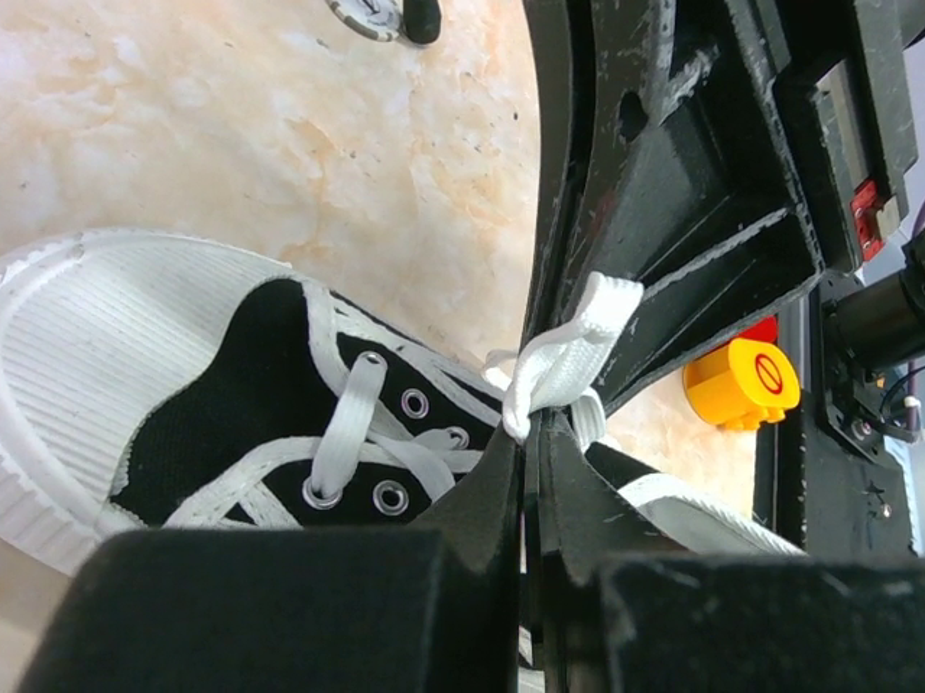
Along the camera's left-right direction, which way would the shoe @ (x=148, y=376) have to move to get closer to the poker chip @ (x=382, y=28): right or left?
right

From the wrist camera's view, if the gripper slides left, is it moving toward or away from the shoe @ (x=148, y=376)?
toward

